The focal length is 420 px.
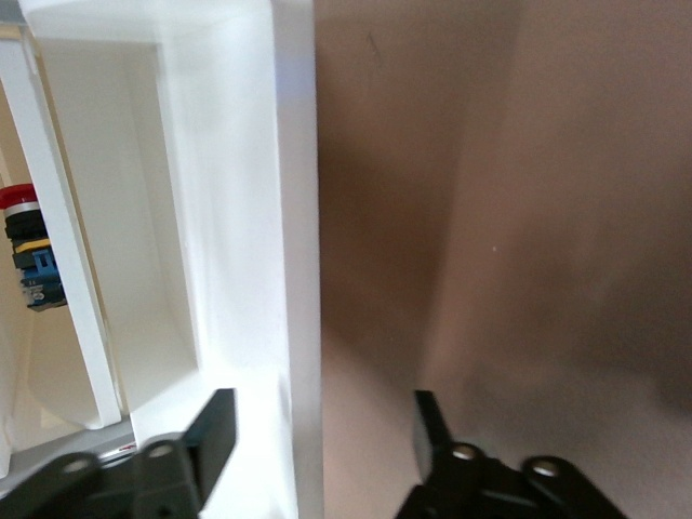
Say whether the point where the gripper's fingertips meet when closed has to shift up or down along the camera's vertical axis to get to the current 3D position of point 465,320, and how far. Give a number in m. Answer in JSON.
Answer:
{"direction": "up", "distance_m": 0.036}

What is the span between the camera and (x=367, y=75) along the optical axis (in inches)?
8.72

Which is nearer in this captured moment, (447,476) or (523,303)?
(447,476)

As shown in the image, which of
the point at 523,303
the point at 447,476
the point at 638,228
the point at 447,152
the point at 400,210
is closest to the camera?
the point at 447,476

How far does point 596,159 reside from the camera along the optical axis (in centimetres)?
13.0

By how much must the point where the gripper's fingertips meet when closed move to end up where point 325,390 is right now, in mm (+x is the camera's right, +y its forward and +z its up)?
(-9, 177, -41)

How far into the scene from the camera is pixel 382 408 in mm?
269

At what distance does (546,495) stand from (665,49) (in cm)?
11.8

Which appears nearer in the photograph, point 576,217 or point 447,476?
point 447,476

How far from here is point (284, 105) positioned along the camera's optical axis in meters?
0.12

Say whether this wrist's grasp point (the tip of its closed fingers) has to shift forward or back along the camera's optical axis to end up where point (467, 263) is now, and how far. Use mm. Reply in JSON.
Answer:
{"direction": "forward", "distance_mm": 20}

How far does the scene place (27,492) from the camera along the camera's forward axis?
94 mm

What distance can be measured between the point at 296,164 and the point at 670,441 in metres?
0.14

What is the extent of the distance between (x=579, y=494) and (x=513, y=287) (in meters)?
0.09

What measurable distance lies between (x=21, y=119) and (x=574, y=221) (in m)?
0.26

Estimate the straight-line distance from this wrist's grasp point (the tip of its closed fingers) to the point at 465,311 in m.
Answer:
0.08

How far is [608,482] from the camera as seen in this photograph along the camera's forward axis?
146mm

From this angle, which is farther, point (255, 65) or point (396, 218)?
point (396, 218)

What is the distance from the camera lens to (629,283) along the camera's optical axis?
0.13 metres

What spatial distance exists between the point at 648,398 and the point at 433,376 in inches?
4.11

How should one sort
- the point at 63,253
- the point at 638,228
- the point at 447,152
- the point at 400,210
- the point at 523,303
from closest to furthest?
1. the point at 638,228
2. the point at 523,303
3. the point at 447,152
4. the point at 400,210
5. the point at 63,253

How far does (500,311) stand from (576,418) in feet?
0.16

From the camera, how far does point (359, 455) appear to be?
1.012ft

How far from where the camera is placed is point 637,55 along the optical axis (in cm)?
11.6

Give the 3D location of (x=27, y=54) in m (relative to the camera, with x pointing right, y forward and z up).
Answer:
(-0.159, 0.206, 0.104)

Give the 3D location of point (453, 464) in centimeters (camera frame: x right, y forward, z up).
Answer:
(2.7, 10.8, -5.2)

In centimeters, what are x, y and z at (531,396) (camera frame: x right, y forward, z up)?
(7.3, 16.8, -5.3)
